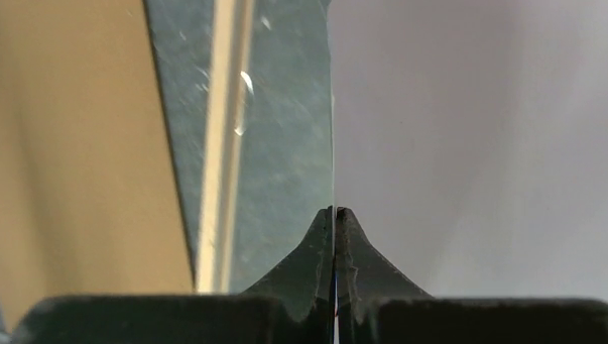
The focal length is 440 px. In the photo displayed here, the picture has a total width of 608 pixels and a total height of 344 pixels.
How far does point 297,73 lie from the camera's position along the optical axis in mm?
302

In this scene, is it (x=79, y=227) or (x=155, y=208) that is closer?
(x=155, y=208)

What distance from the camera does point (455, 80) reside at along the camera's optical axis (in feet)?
0.808

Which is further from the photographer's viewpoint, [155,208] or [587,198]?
[155,208]

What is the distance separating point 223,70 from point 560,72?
21.7 cm

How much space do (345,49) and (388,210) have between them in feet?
0.345

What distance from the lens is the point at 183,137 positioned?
1.189 ft

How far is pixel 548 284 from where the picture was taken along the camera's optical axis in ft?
0.809

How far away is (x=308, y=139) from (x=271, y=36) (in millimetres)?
76

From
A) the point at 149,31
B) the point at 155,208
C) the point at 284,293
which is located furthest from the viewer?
the point at 155,208

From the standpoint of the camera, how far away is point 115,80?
0.379m

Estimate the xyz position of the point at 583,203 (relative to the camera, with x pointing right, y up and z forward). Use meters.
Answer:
(0.157, -0.018, 0.232)

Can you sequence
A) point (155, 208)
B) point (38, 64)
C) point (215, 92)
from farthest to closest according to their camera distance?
1. point (38, 64)
2. point (155, 208)
3. point (215, 92)

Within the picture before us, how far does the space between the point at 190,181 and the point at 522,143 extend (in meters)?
0.255

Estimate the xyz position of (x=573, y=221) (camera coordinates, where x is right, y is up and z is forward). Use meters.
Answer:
(0.154, -0.028, 0.236)

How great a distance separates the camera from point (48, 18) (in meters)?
0.399

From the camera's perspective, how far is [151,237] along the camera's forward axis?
15.69 inches

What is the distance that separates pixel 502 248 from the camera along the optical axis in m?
0.254

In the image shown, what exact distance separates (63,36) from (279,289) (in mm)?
401

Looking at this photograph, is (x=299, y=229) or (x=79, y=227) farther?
(x=79, y=227)

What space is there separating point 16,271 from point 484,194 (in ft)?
1.672

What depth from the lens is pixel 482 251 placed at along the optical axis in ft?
0.850

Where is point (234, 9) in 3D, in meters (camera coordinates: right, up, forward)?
(-0.047, 0.111, 0.302)
